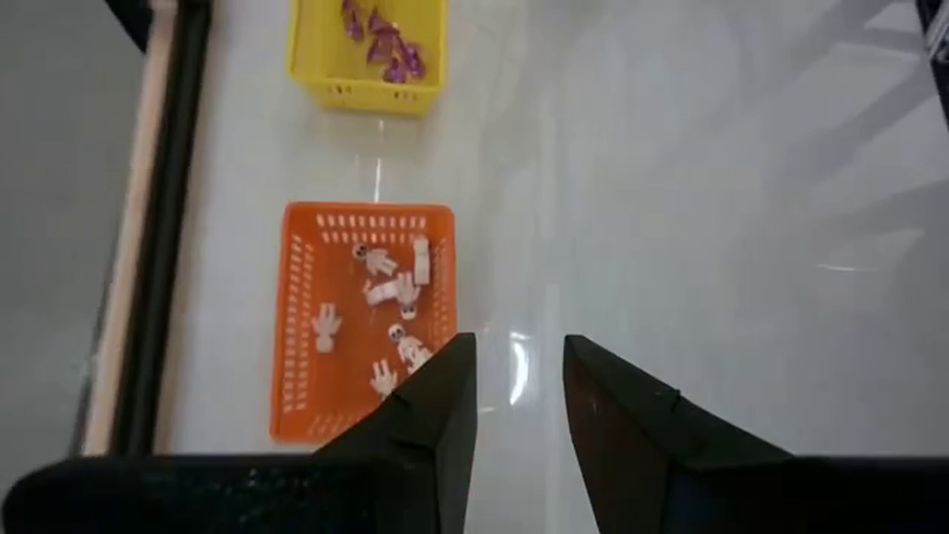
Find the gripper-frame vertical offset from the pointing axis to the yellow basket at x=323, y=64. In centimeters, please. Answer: Shift 8.2 centimetres up.
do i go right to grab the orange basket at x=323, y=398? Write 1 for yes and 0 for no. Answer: 0
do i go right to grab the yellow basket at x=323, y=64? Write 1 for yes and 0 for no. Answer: 0
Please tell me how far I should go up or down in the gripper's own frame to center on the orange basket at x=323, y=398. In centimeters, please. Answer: The orange basket at x=323, y=398 is 14.5 centimetres down.
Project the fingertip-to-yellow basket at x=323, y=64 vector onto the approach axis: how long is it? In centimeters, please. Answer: 33.7 centimetres along the approach axis.
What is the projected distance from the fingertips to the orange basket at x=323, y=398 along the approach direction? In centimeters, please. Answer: 19.2 centimetres more.
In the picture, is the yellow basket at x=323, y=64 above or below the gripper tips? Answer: In the picture, the yellow basket at x=323, y=64 is above the gripper tips.
